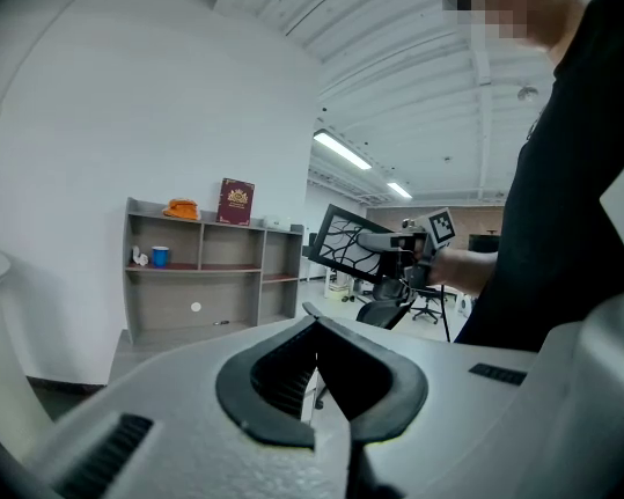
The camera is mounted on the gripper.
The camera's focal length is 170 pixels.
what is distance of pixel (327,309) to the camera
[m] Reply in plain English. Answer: Looking through the camera, pixel (327,309) is about 2.923 meters away.
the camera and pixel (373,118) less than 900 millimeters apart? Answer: No.
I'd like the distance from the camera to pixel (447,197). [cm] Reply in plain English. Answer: Looking through the camera, pixel (447,197) is about 418.8 centimeters away.
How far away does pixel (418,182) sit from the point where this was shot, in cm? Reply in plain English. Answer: The z-distance from the camera to pixel (418,182) is 393.7 centimeters.
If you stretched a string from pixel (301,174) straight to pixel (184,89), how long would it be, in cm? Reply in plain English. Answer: Measured point to point, pixel (301,174) and pixel (184,89) are 88.8 centimeters apart.
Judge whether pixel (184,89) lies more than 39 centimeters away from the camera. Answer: Yes.
